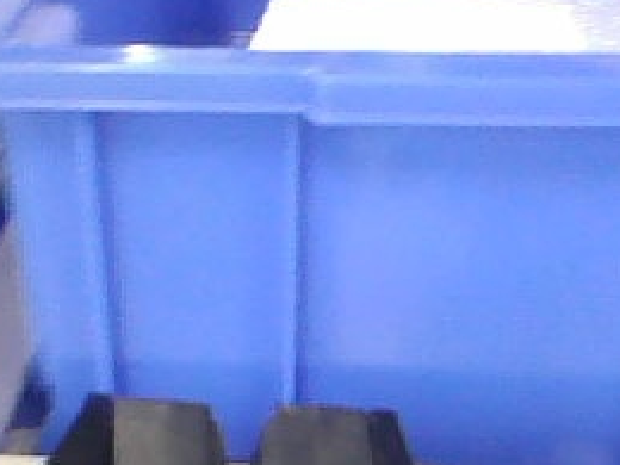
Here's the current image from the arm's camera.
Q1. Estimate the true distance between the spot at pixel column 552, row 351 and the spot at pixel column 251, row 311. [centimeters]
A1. 10.5 cm

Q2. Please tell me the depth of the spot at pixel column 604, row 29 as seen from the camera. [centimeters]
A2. 62.7 cm

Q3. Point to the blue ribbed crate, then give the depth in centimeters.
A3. column 470, row 253, 40.0 cm

